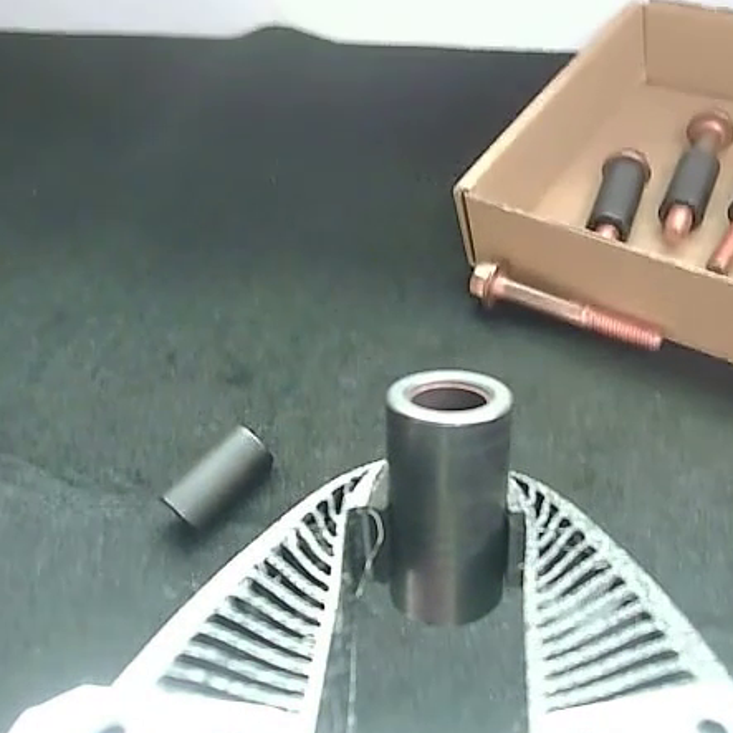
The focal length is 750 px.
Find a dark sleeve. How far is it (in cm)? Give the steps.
Pixel: (449, 492)
Edge pixels: (449, 369), (449, 624)
Size in pixels = 624 - 369 = 255 px
True size ~ 4.1 cm
Distance = focal length * true size / size in pixels = 750 * 4.1 / 255 = 12.1 cm
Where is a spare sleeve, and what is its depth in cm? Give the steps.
Pixel: (215, 477)
Edge pixels: (202, 460), (239, 500)
Size in pixels = sqrt((239 - 202)**2 + (500 - 460)**2) = 54 px
True size ~ 2.0 cm
Distance = focal length * true size / size in pixels = 750 * 2.0 / 54 = 27.8 cm
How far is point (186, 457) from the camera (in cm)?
30.0
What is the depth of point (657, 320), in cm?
28.2
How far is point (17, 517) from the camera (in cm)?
29.8
